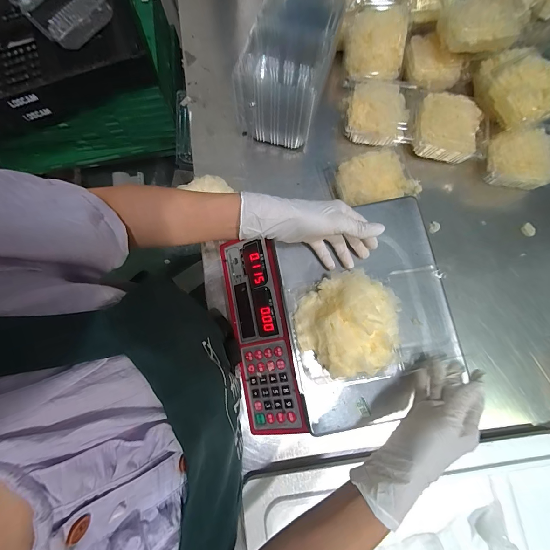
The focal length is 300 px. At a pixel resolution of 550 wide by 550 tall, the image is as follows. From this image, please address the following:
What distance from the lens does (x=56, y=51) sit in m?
0.673

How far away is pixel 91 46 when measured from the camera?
27.26 inches

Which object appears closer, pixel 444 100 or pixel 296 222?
pixel 296 222

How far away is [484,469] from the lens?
0.438 meters

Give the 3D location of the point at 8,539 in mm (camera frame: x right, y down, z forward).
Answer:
(-126, 126, 143)

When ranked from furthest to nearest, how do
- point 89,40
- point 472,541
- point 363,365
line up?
point 89,40 → point 472,541 → point 363,365

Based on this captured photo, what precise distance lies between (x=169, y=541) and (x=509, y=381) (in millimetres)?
548

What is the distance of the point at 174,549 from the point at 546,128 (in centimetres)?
76.2

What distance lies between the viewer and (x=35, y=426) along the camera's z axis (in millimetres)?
156

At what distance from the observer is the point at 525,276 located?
0.525 metres

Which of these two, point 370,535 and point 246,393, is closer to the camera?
point 370,535

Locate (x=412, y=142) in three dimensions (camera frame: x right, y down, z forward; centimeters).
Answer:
(24.6, -23.8, 54.0)

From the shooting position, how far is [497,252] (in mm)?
538

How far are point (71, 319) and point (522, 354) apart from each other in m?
0.641

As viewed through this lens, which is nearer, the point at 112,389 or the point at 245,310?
the point at 112,389

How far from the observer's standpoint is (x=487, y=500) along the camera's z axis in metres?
0.435

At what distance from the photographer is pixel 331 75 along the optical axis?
2.028 ft

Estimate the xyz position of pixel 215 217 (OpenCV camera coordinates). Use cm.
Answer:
(-6.6, -6.4, 33.3)

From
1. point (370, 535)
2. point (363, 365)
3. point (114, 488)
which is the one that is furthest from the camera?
point (363, 365)

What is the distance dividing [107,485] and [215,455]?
0.102 m

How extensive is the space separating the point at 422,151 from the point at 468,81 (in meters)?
0.187

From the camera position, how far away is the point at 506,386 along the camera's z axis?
0.499 m

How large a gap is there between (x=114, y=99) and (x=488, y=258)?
915 millimetres
